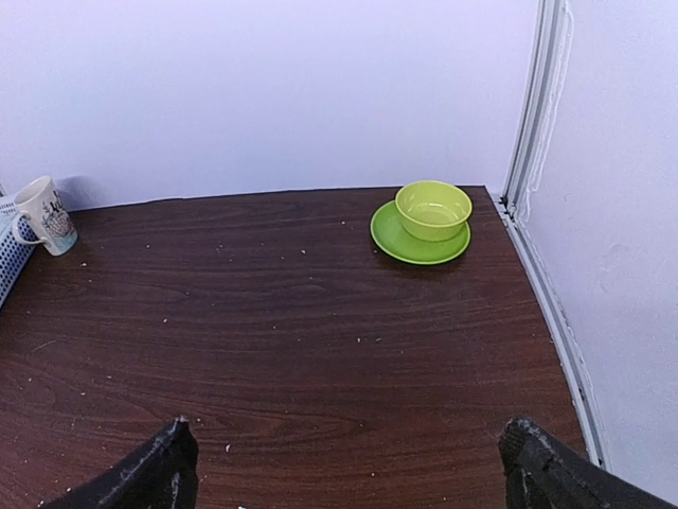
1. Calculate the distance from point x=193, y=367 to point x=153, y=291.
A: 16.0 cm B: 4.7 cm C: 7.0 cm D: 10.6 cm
A
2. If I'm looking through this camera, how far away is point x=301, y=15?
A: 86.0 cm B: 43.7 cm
B
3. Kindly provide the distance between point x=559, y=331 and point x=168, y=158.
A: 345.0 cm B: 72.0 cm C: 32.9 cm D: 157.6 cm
B
